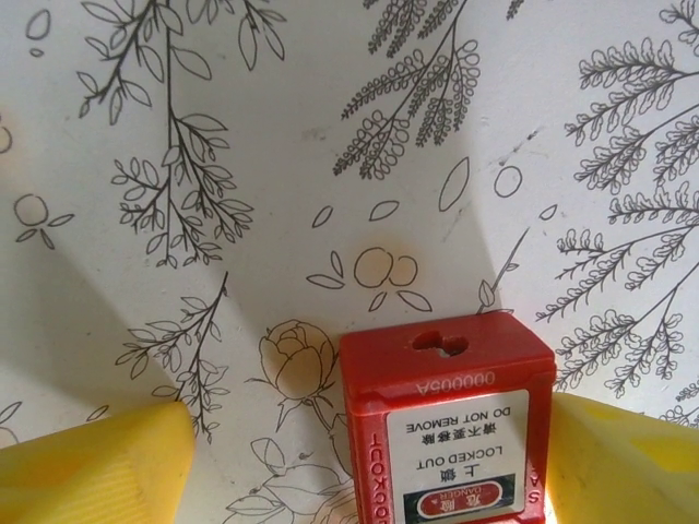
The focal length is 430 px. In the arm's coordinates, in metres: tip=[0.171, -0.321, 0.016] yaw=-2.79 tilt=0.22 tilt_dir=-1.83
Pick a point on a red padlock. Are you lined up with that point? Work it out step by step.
Red padlock: at (448, 397)
Spot straight below the gripper: (361, 418)
Error right in the image ≈ 0.014 m
Error up in the image ≈ 0.014 m
Image right, in the arm's axes = (cos(yaw), sin(yaw)) = (cos(-2.79), sin(-2.79)) = (-0.939, -0.344)
Image up, in the arm's axes = (-sin(yaw), cos(yaw)) = (0.344, -0.939)
Move = error right * image right + error up * image up = 0.014 * (-0.939, -0.344) + 0.014 * (0.344, -0.939) = (-0.008, -0.018) m
Target = tip + move = (0.171, -0.321) + (-0.008, -0.018) = (0.163, -0.339) m
Distance to move = sqrt((-0.008)^2 + (-0.018)^2) = 0.01970 m
Lined up (within 0.02 m)? 0.01970 < 0.02, so yes
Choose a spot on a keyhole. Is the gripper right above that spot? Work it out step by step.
Keyhole: at (450, 346)
Spot straight below the gripper: (361, 418)
Error right in the image ≈ 0.017 m
Error up in the image ≈ 0.018 m
Image right, in the arm's axes = (cos(yaw), sin(yaw)) = (cos(-2.79), sin(-2.79)) = (-0.939, -0.344)
Image up, in the arm's axes = (-sin(yaw), cos(yaw)) = (0.344, -0.939)
Move = error right * image right + error up * image up = 0.017 * (-0.939, -0.344) + 0.018 * (0.344, -0.939) = (-0.010, -0.023) m
Target = tip + move = (0.171, -0.321) + (-0.010, -0.023) = (0.161, -0.344) m
Distance to move = sqrt((-0.010)^2 + (-0.023)^2) = 0.025 m
Lined up (within 0.02 m)? 0.025 >= 0.02, so no
